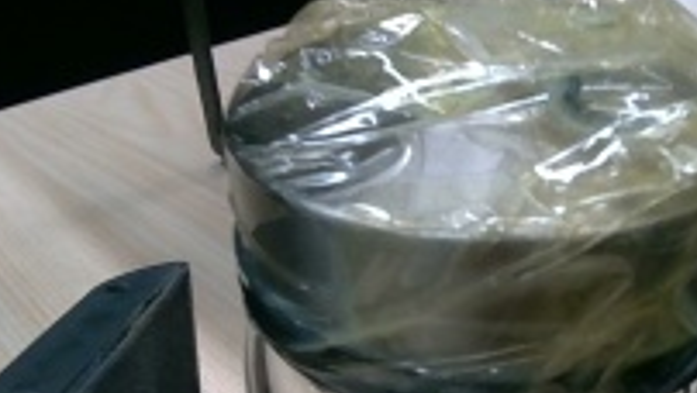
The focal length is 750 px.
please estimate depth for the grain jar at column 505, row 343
5.9 centimeters.
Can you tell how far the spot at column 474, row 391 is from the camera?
6.1 centimeters.
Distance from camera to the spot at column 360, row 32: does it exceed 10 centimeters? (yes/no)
No.
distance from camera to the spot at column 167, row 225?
26.3 centimeters.
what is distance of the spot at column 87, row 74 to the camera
112.0 centimeters.
